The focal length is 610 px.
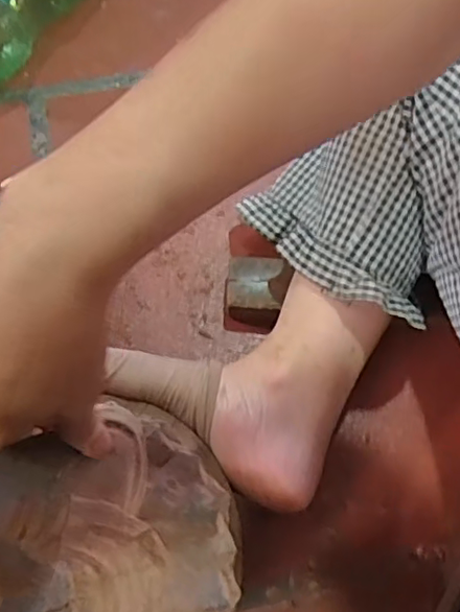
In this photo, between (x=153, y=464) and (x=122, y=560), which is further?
(x=153, y=464)

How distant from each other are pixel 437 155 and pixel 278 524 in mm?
309

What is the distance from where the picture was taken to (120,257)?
209 mm

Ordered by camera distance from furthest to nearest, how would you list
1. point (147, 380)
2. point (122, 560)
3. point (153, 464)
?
1. point (147, 380)
2. point (153, 464)
3. point (122, 560)

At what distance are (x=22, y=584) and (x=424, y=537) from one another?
0.32 m

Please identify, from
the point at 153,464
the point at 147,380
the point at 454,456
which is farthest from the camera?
the point at 454,456

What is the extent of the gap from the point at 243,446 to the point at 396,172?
235 mm

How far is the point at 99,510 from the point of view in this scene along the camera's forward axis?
32.1 cm

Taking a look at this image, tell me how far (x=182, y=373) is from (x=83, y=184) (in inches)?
11.16

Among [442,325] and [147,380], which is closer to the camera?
[147,380]

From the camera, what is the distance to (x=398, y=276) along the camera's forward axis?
47.0 centimetres

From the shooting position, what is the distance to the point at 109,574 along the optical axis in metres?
0.32

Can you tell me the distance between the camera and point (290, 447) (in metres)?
0.45

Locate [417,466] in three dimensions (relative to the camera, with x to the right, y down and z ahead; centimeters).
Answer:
(15.4, 13.1, 50.8)

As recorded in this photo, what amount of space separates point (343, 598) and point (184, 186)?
1.263 ft

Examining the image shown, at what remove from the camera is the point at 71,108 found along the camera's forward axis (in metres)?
0.60

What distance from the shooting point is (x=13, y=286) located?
0.679 ft

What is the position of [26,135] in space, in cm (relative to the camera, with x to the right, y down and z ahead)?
(-20.3, -17.1, 60.0)

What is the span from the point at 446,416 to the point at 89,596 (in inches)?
13.11

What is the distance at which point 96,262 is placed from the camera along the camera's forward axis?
0.675 ft

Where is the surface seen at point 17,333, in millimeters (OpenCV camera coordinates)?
(-73, 9, 210)

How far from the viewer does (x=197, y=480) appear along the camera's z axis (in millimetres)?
368
